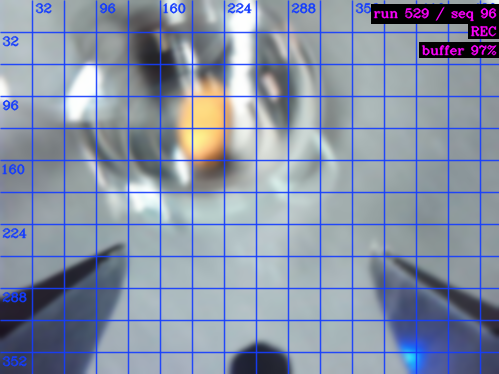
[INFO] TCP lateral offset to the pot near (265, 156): right by 1.3 cm
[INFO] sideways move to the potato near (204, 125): left by 5.5 cm
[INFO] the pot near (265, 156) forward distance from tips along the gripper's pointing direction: 30.1 cm
